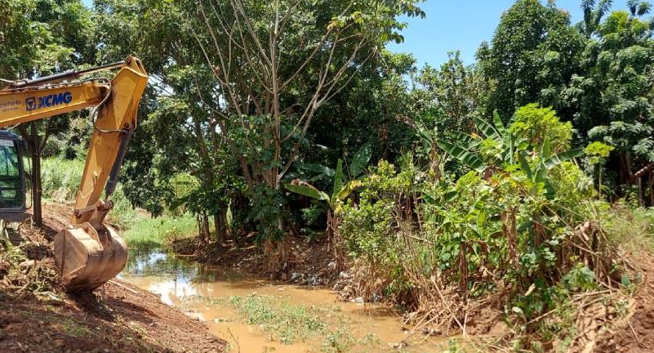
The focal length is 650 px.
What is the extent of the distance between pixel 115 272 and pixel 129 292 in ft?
8.80

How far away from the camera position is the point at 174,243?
1975 centimetres

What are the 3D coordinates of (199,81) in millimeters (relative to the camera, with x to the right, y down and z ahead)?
(-3036, -2257, 15362)

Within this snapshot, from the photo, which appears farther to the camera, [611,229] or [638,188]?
[638,188]

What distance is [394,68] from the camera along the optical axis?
59.6 ft

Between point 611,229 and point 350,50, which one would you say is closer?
point 611,229

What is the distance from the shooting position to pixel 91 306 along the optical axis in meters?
7.67

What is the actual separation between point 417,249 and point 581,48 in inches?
359

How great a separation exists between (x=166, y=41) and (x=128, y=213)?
40.1ft

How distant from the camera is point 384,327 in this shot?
9.79 meters

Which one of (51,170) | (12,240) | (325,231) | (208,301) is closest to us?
(12,240)

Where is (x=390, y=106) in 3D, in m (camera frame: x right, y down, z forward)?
(1.63, -1.79, 16.79)

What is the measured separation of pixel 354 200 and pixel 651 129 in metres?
7.14

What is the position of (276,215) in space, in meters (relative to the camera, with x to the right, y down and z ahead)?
(-1.14, 0.88, 14.45)

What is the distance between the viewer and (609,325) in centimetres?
786

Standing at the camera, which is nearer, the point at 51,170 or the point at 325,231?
the point at 325,231

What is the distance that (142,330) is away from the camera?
24.7 feet

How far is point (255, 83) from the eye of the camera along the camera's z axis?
16.1 m

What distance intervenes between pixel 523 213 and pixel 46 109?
639cm

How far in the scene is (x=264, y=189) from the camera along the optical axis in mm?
14630

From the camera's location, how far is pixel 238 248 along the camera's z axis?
56.2ft

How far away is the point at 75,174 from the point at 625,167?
1967cm

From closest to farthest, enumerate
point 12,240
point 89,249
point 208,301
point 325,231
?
point 89,249 < point 12,240 < point 208,301 < point 325,231
